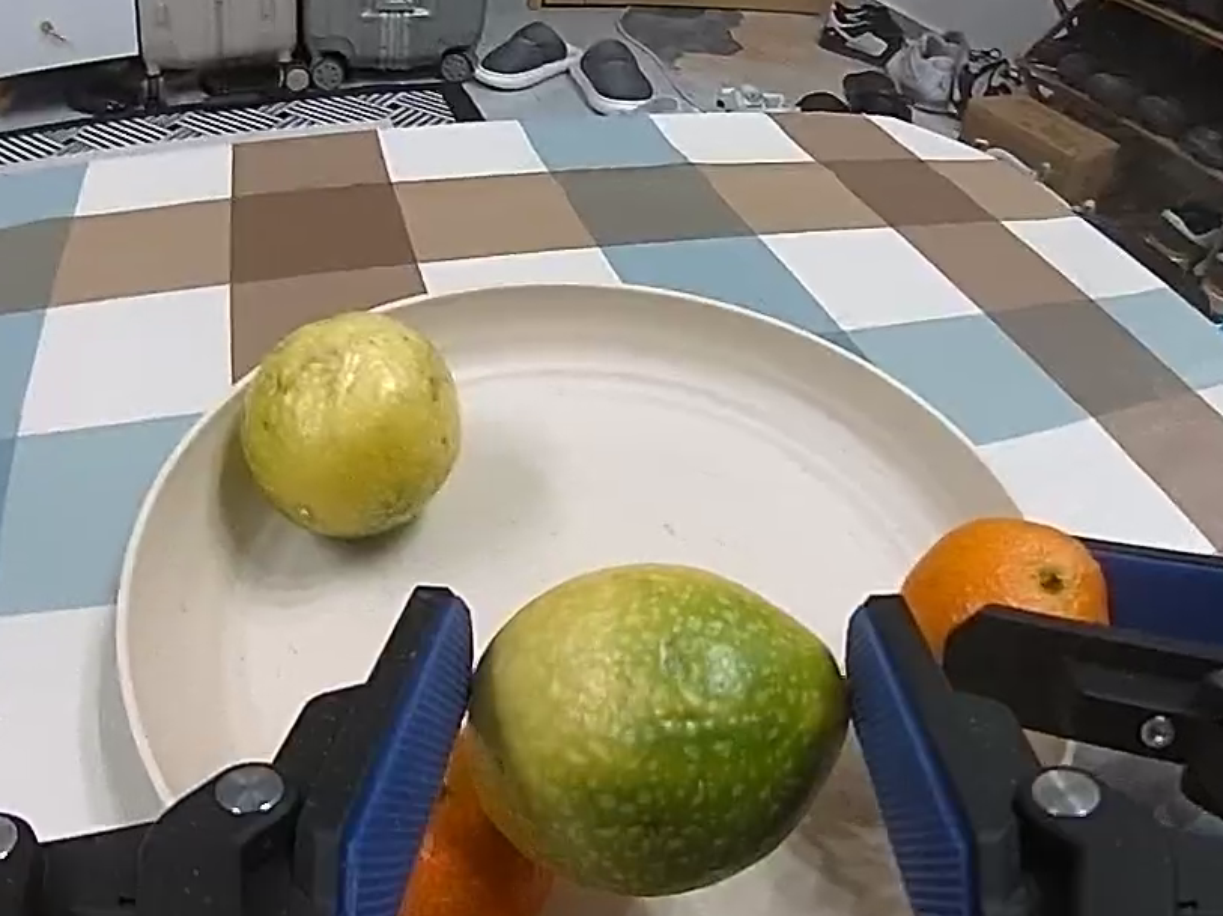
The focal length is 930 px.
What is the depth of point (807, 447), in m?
0.252
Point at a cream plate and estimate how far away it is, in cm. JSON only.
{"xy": [628, 423], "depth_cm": 26.3}
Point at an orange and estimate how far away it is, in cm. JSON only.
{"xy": [1022, 566], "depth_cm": 14.6}
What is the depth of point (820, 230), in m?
0.404
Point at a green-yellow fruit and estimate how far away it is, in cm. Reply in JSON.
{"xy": [352, 409], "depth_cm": 19.8}
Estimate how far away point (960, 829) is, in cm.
6.8
